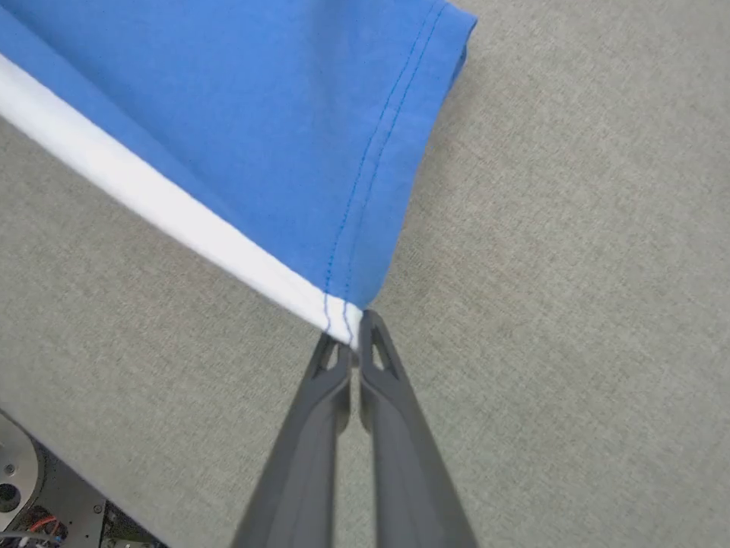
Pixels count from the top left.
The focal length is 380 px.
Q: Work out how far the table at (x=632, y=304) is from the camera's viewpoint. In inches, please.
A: 6.8 inches
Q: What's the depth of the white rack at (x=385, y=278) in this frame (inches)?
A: I can't tell, because I don't see any white rack.
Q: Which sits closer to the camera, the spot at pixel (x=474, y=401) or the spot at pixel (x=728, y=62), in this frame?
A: the spot at pixel (x=474, y=401)
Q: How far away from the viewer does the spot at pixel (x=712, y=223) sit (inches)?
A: 7.3 inches
